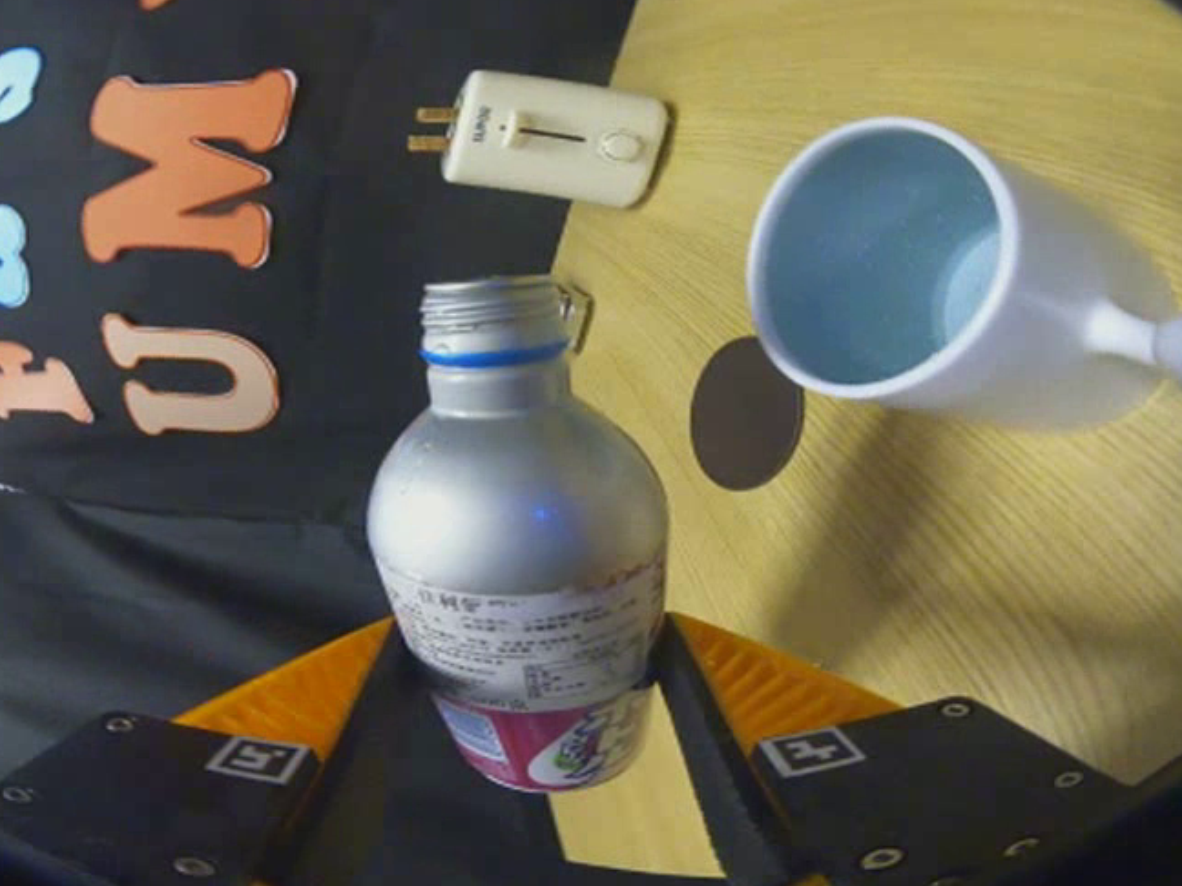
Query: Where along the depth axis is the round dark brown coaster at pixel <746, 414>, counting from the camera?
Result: 30.7 cm
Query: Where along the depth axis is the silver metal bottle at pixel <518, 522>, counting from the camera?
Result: 9.8 cm
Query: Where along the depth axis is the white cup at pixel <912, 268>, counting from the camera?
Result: 15.3 cm
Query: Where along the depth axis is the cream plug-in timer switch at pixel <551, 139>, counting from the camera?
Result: 39.6 cm
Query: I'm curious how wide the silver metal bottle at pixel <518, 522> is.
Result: 5.7 cm
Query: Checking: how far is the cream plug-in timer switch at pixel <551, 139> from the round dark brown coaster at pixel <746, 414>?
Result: 26.9 cm
